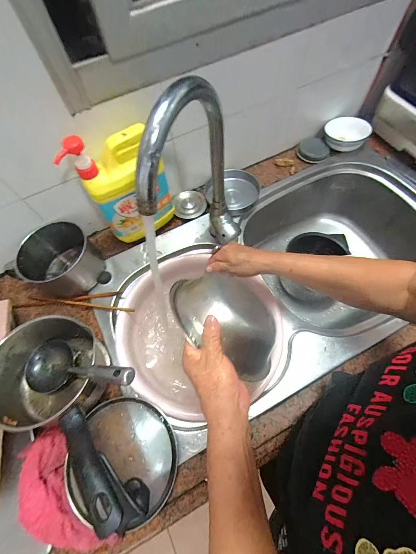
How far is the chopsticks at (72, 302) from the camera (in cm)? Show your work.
Edge pixels: (12, 305), (133, 309)
Real span ≈ 25.8 cm
Apparent span = √((133 − 12)² + (309 − 305)²) = 121 px
Focal length ≈ 260 px
Depth = focal length × real span ÷ apparent span = 260 × 25.8 ÷ 121 = 55.4 cm
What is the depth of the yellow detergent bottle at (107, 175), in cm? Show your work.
Edge pixels: (72, 134), (128, 243)
Real span ≈ 24.2 cm
Apparent span = √((128 − 72)² + (243 − 134)²) = 123 px
Depth = focal length × real span ÷ apparent span = 260 × 24.2 ÷ 123 = 51.2 cm
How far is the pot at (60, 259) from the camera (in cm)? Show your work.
Edge pixels: (15, 261), (104, 261)
Real span ≈ 18.8 cm
Apparent span = 104 − 15 = 89 px
Depth = focal length × real span ÷ apparent span = 260 × 18.8 ÷ 89 = 54.9 cm
